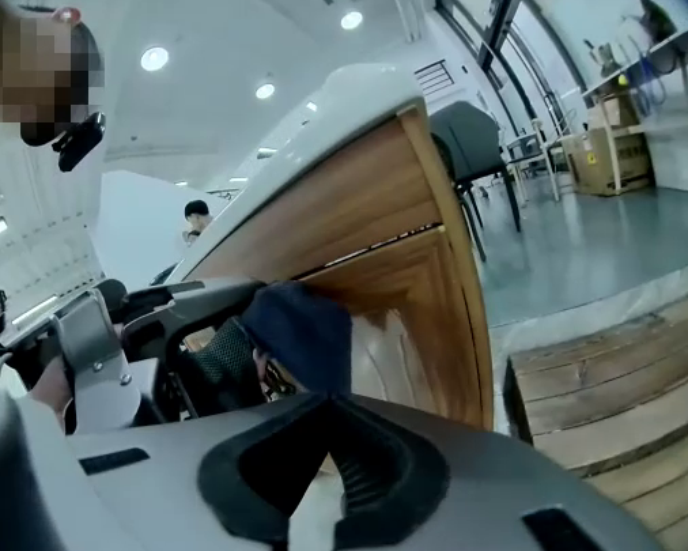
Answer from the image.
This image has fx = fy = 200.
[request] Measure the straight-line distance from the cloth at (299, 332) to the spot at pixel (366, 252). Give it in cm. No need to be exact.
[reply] approx. 7 centimetres
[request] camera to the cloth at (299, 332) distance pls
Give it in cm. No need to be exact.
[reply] approx. 13 centimetres
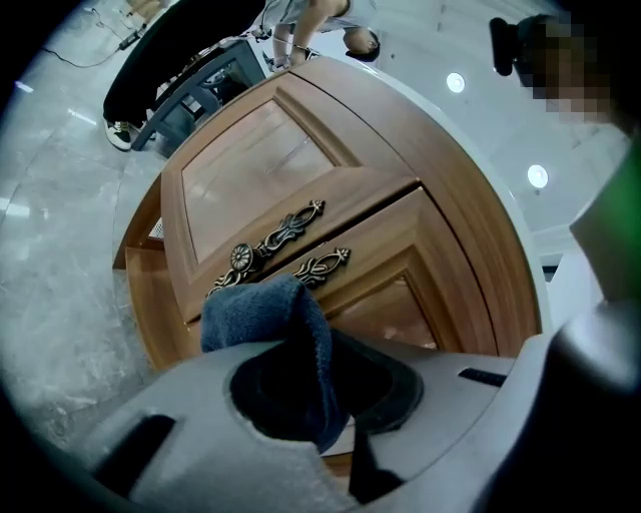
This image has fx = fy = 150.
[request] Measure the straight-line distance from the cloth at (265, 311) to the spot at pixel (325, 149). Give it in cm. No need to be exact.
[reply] approx. 14 centimetres
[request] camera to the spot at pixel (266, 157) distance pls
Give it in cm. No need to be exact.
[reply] approx. 14 centimetres
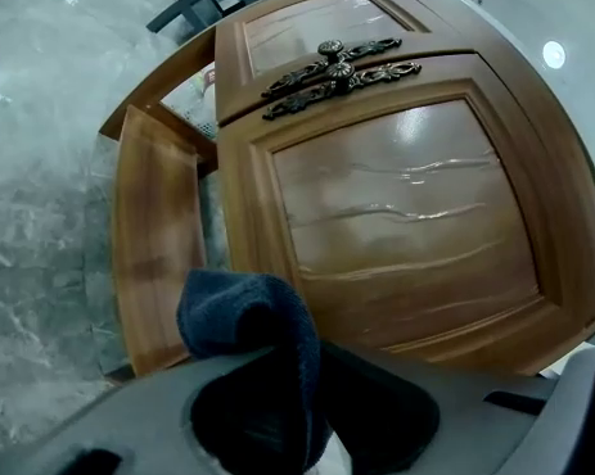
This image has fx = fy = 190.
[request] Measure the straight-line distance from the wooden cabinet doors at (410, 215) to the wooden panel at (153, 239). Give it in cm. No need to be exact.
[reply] approx. 42 centimetres
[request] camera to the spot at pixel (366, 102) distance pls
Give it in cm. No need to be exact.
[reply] approx. 13 centimetres
